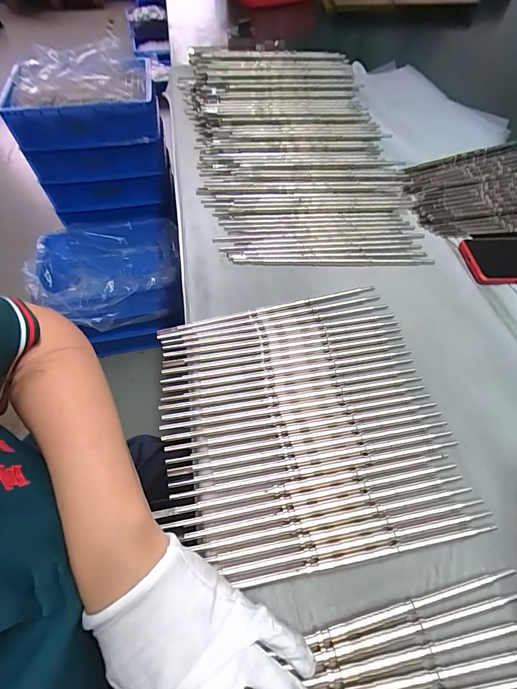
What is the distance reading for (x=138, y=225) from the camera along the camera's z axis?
3.718 ft

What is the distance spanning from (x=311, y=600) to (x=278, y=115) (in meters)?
0.62

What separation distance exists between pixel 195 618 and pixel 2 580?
0.11m

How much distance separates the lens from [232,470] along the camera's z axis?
298 millimetres

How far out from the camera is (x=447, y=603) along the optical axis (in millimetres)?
254

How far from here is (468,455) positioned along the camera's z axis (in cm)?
31.6

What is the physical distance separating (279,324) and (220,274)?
0.348 feet

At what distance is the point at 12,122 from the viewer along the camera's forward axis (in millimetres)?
919

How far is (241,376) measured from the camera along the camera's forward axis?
1.132ft

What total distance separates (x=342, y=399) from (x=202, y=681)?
23.0 centimetres

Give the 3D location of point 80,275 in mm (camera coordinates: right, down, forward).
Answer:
(-579, -225, 1101)

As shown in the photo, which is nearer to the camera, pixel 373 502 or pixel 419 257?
pixel 373 502

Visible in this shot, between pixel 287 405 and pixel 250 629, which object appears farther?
pixel 287 405

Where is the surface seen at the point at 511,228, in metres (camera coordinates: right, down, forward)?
(0.355, -0.162, 0.475)

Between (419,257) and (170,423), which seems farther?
(419,257)

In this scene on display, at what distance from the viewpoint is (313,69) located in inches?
22.40

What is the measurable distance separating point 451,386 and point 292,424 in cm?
17.4

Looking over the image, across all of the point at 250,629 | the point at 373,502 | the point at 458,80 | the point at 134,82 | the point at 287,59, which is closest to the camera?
the point at 250,629

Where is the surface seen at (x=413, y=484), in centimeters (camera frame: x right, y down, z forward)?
(13.6, 12.3, 29.7)

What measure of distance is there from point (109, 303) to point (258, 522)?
2.702 ft

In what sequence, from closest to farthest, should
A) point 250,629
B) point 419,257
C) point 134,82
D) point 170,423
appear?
point 250,629
point 170,423
point 419,257
point 134,82

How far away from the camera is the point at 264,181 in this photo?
1.615 feet

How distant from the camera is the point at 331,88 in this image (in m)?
0.57
